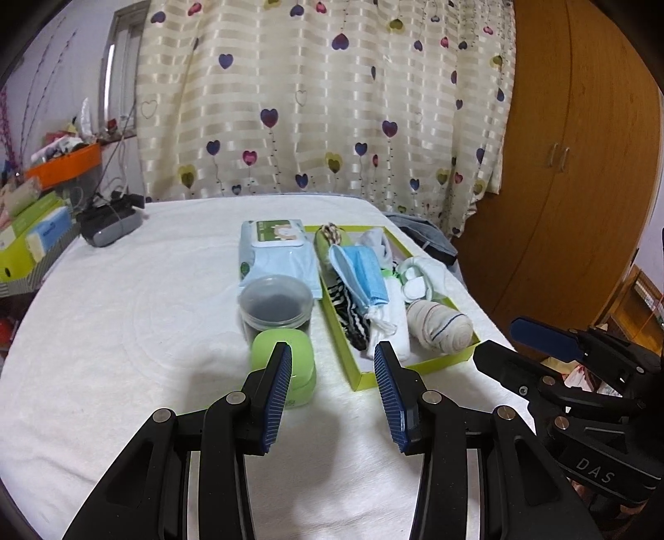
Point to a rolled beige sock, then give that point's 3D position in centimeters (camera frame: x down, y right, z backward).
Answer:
[440, 326], at (4.2, 10.2, -22.2)

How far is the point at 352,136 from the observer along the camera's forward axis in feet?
2.38

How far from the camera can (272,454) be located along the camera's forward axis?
0.17 m

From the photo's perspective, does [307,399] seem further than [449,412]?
Yes

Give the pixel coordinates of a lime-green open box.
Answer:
[419, 366]

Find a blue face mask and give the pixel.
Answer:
(361, 270)

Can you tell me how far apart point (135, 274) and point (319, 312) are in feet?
0.96

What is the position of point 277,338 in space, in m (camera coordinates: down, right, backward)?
(0.044, -0.042, -0.193)

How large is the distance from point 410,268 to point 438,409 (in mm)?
250

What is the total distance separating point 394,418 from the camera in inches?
3.04

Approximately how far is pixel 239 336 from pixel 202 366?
0.176 feet

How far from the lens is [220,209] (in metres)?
0.51

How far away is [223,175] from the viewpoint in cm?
66.5

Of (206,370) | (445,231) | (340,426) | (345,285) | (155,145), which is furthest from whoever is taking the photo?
(445,231)

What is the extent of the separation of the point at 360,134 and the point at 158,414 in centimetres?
85.3

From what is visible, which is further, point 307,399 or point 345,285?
point 345,285

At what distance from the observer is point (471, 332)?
22.0 cm

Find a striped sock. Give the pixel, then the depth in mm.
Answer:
(349, 316), 267 mm

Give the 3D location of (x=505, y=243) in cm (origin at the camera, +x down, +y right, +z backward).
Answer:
(-15.8, 71.5, -86.8)

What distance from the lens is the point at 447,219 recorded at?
1.03 meters

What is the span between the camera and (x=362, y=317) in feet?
0.85

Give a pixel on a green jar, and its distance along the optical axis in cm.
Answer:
(302, 357), 18.4 cm
